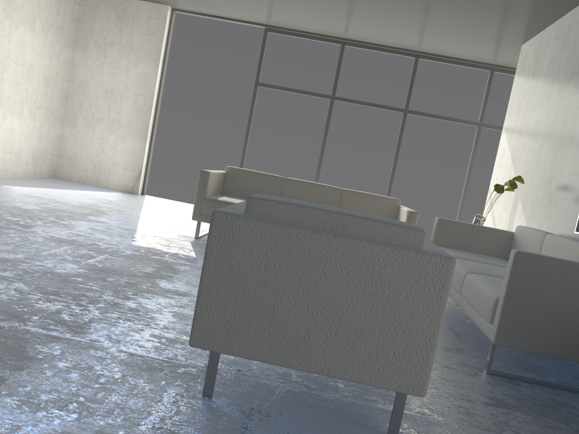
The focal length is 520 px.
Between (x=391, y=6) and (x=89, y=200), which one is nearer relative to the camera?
(x=391, y=6)

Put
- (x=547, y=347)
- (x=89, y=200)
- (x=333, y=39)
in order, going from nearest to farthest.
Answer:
(x=547, y=347) → (x=89, y=200) → (x=333, y=39)

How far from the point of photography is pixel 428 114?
263 inches

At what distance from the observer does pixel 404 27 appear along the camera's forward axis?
18.7ft

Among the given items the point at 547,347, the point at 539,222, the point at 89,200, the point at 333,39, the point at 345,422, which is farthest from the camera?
the point at 333,39

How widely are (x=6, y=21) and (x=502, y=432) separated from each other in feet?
19.6

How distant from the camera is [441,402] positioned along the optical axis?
1957 millimetres

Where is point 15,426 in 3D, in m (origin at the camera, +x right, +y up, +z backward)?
(-0.69, -0.52, -1.30)

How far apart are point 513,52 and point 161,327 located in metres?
5.30

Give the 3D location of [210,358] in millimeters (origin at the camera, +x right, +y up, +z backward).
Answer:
(-249, -446, -1631)

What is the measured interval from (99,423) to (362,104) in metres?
5.90

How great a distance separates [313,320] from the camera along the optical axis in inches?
61.9

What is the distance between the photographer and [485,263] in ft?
11.5

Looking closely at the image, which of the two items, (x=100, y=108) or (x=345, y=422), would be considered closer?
(x=345, y=422)

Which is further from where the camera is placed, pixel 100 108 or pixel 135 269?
pixel 100 108

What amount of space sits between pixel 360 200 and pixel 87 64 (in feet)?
14.1

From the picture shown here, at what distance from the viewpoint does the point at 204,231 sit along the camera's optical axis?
4.97 m

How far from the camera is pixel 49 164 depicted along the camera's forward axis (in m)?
6.88

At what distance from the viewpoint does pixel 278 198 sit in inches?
65.9

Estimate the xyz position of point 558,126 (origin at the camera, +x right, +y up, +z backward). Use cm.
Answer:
(216, 73, -415)

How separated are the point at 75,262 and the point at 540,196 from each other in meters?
3.55

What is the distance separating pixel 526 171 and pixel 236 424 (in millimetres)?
4014

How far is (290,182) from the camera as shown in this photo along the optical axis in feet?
16.2
